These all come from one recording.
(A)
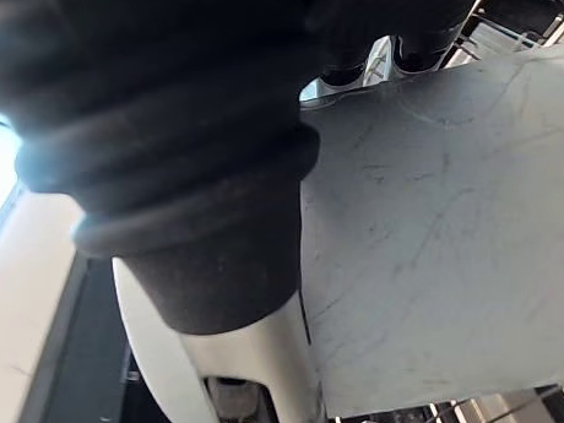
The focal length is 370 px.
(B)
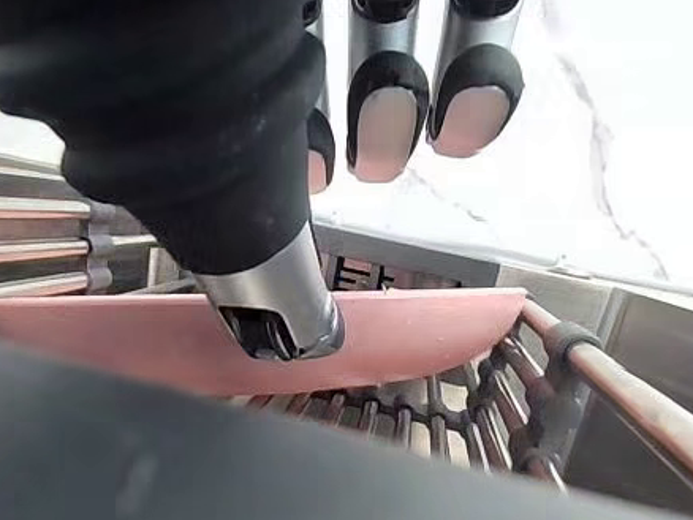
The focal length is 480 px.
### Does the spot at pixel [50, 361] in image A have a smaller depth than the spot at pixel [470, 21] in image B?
No.

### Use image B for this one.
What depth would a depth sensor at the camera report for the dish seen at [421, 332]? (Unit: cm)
15.3

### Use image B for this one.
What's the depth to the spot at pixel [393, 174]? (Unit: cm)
14.6

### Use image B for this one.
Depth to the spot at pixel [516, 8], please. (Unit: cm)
10.9

